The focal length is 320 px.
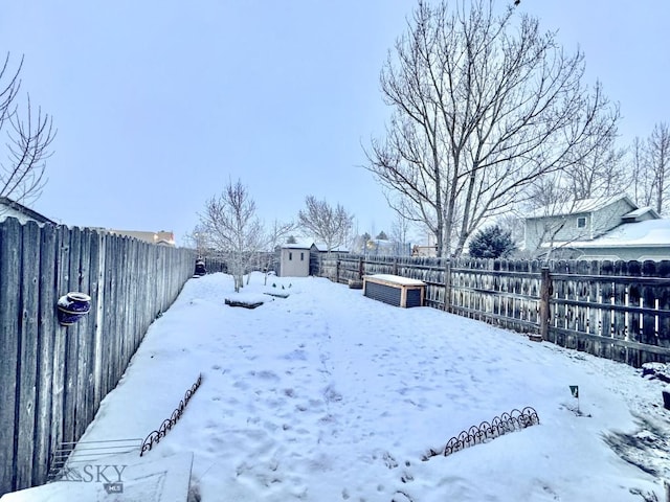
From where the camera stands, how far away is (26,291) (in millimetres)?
1664

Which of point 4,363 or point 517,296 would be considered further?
point 517,296

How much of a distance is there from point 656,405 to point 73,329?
540cm

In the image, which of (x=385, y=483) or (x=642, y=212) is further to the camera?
(x=642, y=212)

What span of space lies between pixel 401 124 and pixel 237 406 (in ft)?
38.0

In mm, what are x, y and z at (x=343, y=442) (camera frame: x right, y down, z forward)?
(73, 1574, 2600)

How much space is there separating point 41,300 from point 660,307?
6358mm

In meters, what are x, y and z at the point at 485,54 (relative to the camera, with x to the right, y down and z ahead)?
(4.99, -6.52, 10.53)

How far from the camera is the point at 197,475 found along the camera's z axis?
2.09 m

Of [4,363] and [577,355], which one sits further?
[577,355]

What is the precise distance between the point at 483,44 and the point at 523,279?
8.54 meters

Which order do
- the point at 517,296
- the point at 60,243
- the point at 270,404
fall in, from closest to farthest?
the point at 60,243
the point at 270,404
the point at 517,296

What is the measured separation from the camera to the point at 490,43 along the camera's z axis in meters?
10.4

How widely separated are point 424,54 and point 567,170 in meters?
6.29

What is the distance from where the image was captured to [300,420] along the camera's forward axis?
2.93 m

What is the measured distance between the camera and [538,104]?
34.0 feet

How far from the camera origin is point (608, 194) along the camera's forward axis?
1280 cm

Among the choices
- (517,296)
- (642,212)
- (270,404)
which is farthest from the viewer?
(642,212)

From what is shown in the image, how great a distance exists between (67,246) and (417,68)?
479 inches

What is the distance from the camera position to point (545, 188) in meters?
11.2

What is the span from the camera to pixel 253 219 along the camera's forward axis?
1359 cm

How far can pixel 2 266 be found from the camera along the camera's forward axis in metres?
1.50

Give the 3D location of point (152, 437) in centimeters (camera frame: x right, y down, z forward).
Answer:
(-138, 141, 240)
